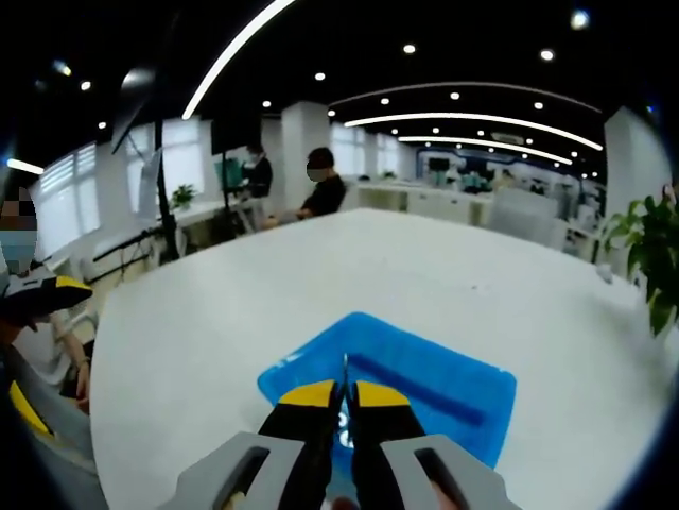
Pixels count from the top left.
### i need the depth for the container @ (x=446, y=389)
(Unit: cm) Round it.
Close to 17 cm.

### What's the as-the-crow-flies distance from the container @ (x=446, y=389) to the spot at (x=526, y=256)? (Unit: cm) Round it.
Roughly 59 cm.

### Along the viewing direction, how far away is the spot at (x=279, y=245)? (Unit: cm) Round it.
Somewhere near 61 cm.

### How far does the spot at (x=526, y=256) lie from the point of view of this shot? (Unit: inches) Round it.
The spot at (x=526, y=256) sits about 20 in away.

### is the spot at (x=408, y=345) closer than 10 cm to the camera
no

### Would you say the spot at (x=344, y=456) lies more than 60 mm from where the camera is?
yes

